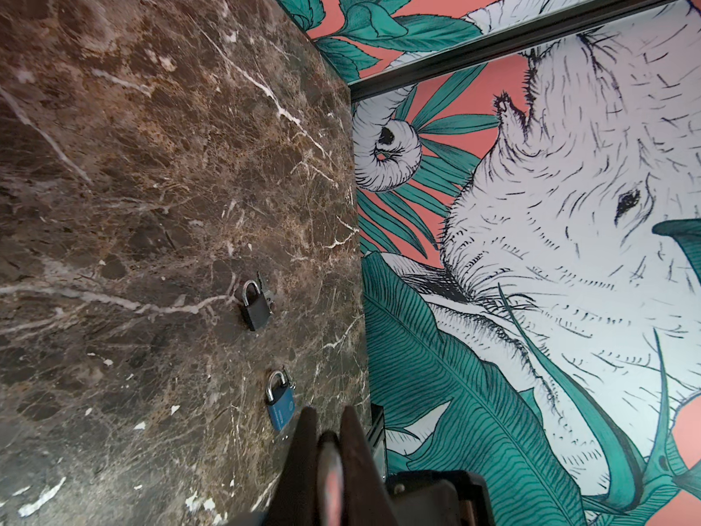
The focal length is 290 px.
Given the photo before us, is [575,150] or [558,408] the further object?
[558,408]

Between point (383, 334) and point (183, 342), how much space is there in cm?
54.5

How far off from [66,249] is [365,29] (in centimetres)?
57.6

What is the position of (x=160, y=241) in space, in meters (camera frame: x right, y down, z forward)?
(-0.158, -0.017, 0.232)

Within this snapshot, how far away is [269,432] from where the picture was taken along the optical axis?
1.157 ft

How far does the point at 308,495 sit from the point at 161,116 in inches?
11.10

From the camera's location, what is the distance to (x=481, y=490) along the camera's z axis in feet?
0.55

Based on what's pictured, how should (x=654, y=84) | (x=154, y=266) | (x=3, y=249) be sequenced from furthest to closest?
1. (x=654, y=84)
2. (x=154, y=266)
3. (x=3, y=249)

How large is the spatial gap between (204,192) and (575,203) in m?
0.64

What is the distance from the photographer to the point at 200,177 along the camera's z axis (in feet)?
0.89

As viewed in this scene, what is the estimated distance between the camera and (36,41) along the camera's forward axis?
16.0 cm

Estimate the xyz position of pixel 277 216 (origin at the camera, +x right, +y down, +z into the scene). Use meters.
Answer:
(-0.098, -0.058, 0.385)

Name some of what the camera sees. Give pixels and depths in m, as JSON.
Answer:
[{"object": "dark padlock", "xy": [253, 309], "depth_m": 0.318}]

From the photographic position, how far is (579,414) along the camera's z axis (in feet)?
1.97

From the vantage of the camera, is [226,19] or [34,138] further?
[226,19]

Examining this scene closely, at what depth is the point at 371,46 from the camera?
58.4cm

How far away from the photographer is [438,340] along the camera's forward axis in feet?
2.26

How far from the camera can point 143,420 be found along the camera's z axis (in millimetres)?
216
